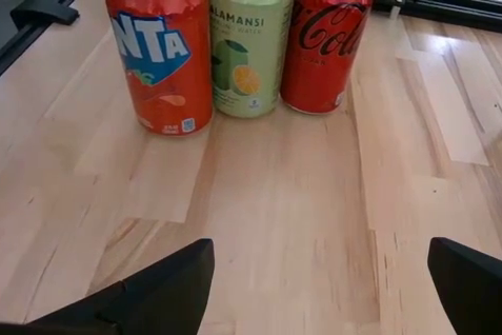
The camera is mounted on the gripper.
Query: Does the distance from the fingertips to the red Coca-Cola can at (323, 52), in a straight line, come to at most 10 cm?
[A] Yes
[B] No
Result: B
Query: In the photo, is the orange Fanta can at (161, 61) further right or further left than the red Coca-Cola can at (323, 52)?
[A] right
[B] left
Result: B
Query: Toward the green Calamansi can at (248, 55): must the orange Fanta can at (161, 61) shift left or right in the frame?
[A] left
[B] right
Result: B
